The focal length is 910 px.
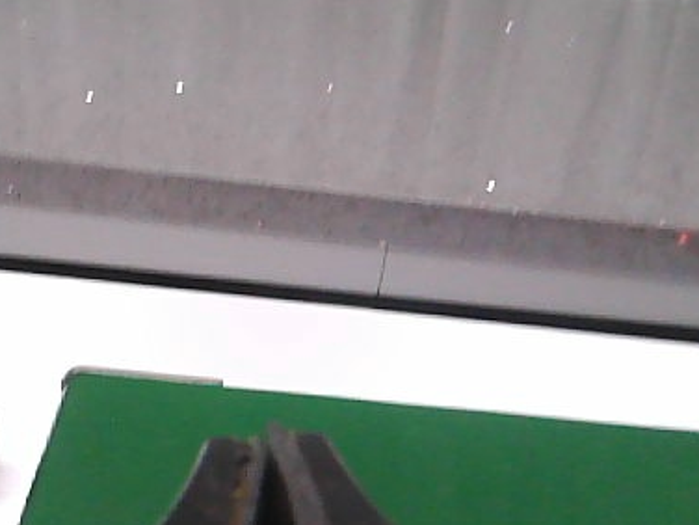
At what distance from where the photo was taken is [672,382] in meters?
0.63

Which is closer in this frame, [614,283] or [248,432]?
[248,432]

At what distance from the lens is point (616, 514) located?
1.385 feet

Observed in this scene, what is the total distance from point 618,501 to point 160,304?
324 mm

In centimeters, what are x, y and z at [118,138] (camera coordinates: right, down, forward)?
(-15.7, -8.4, 61.2)

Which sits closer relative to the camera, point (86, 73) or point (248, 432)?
point (248, 432)

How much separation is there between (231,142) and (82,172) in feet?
0.35

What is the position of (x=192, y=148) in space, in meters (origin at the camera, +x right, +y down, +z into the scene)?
(-0.107, -0.078, 0.614)

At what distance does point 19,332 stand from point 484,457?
1.008 feet

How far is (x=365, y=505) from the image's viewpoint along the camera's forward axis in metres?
0.10

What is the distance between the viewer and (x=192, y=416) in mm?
430

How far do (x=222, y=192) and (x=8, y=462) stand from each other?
8.57 inches

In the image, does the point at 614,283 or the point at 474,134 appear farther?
the point at 474,134

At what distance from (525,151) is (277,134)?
182mm

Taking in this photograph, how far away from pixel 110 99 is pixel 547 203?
0.32 m

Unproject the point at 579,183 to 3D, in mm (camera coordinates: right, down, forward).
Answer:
(157, -54, 651)

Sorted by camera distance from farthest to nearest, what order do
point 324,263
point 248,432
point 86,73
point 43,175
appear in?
1. point 86,73
2. point 324,263
3. point 43,175
4. point 248,432

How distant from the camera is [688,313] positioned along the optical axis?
66.5 centimetres

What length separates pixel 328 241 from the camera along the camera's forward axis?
620 millimetres

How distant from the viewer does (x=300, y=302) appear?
2.118 feet

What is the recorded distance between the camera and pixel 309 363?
588 millimetres

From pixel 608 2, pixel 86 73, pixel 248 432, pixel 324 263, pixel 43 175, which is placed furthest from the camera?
pixel 608 2

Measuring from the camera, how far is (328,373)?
58.2cm
